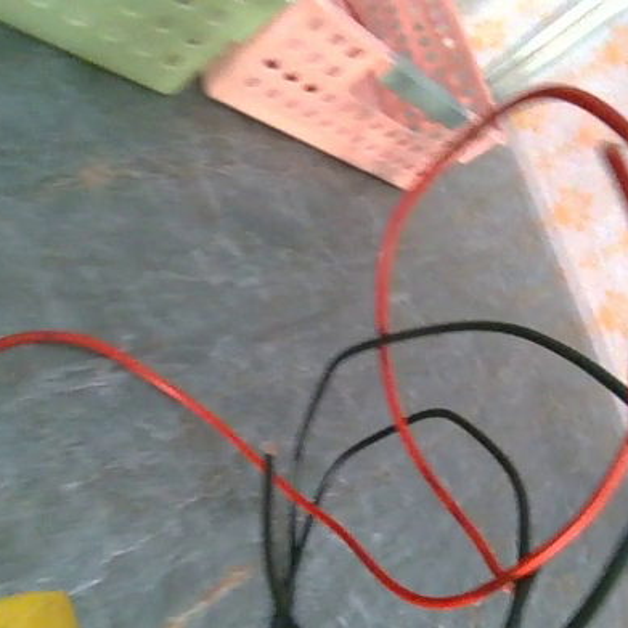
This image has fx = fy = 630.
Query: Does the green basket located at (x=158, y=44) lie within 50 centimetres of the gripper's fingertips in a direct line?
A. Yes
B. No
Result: A.
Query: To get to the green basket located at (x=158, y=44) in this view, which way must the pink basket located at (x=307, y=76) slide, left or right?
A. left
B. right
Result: A.
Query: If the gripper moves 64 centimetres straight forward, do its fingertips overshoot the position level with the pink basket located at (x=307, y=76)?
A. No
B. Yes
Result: B.
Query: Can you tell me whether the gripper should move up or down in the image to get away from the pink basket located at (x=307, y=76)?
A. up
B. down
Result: B.
